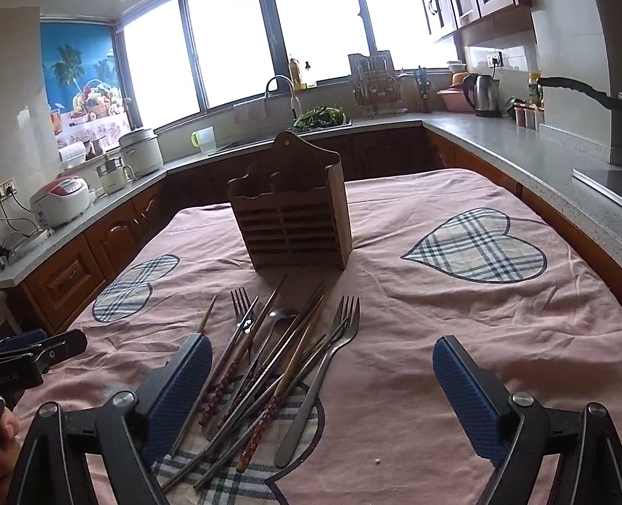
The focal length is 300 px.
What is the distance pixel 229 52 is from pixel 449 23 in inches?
62.09

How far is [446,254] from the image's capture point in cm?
38.0

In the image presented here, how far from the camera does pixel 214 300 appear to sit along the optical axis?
39.1cm

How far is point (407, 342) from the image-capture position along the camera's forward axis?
26.3 centimetres

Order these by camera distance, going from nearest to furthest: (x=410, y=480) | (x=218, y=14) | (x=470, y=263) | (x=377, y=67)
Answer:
(x=410, y=480) < (x=470, y=263) < (x=377, y=67) < (x=218, y=14)

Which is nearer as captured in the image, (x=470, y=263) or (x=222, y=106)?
(x=470, y=263)

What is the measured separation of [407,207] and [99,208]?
1325 mm

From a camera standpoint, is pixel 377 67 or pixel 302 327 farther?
pixel 377 67

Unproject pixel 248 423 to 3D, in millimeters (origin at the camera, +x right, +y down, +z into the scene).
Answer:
(-54, 146, 225)

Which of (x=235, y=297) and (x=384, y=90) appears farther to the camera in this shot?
(x=384, y=90)

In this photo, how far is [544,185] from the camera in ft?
1.293

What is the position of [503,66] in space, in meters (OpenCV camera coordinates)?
(1.041, -1.025, 1.158)

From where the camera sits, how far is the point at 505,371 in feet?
0.636

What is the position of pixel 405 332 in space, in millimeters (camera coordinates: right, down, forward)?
(93, 78, 279)

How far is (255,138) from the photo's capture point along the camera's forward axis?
6.077 feet

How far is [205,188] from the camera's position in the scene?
5.259 feet

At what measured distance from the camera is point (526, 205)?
17.50 inches

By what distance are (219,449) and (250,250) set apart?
29.0 centimetres

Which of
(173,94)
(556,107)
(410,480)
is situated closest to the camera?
(410,480)

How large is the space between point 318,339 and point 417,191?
0.430 meters

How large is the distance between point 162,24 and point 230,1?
2.036 ft

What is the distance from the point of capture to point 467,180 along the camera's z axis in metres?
0.589

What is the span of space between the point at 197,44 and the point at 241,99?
2.136 ft
